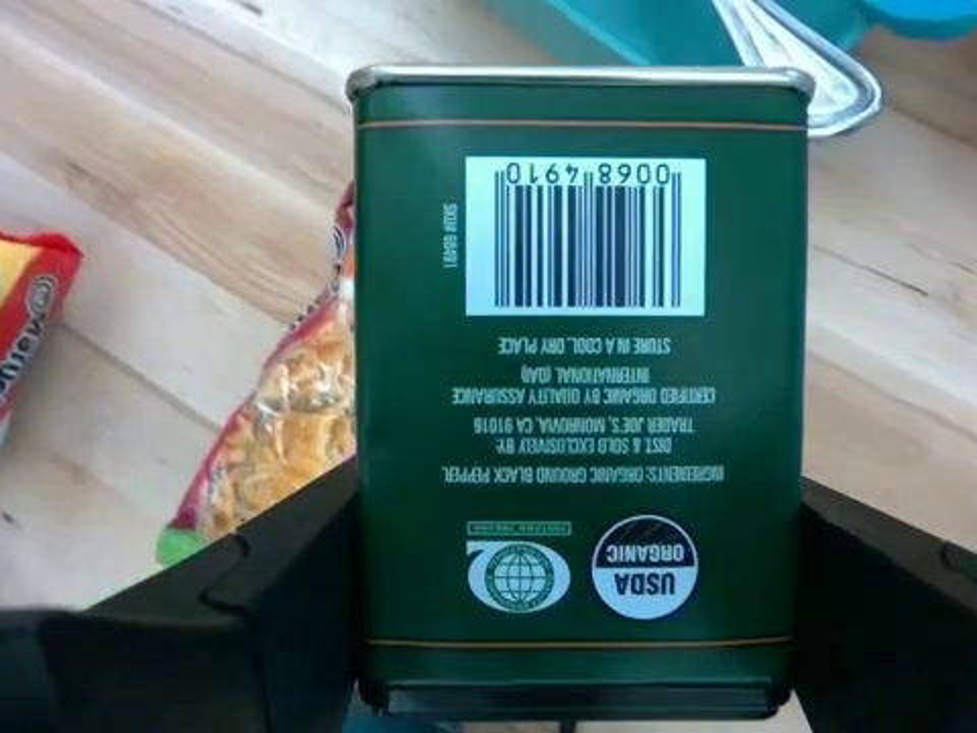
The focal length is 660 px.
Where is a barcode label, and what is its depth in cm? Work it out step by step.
Location: (583, 224)
Edges: (465, 236), (705, 236)
Apparent size = 705 − 465 = 240 px
Physical size ≈ 2.9 cm
Depth = focal length × physical size / apparent size = 660 × 2.9 / 240 = 8.0 cm
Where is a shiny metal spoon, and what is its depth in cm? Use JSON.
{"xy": [774, 39], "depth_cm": 15.0}
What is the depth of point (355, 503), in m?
0.09
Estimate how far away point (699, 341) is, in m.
0.08
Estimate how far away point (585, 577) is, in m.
0.08
